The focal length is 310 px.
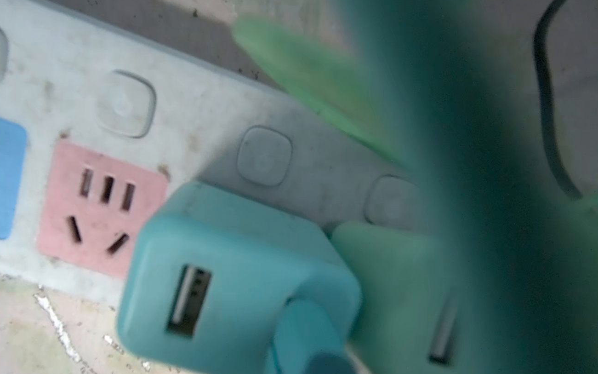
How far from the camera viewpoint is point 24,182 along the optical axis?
82 mm

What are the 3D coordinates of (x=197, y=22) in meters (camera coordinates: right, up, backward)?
(-0.038, 0.055, -0.114)

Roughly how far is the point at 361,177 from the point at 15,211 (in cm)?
10.5

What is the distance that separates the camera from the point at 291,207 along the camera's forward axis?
0.095 m

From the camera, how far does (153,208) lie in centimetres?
8.9

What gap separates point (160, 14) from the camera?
0.112 metres

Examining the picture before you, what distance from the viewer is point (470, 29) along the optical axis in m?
0.129

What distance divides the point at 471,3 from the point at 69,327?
199 mm

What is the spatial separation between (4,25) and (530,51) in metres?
0.174

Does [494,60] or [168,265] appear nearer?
[168,265]

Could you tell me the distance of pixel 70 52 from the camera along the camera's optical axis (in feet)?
0.265

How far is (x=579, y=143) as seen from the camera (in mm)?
142

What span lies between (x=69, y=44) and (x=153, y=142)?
0.033 metres

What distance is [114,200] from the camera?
87 millimetres

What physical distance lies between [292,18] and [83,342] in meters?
0.150

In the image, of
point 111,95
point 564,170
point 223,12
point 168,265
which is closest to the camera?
point 168,265

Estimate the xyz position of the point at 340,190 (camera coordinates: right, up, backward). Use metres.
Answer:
(0.012, -0.002, -0.097)

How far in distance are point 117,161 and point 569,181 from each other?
0.171m

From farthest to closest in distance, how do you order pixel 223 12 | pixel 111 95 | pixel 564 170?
pixel 564 170 > pixel 223 12 > pixel 111 95

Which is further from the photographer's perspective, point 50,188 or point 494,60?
point 494,60

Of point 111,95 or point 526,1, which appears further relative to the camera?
point 526,1

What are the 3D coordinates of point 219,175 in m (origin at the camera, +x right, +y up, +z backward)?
(-0.024, 0.003, -0.091)

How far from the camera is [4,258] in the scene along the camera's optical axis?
84mm
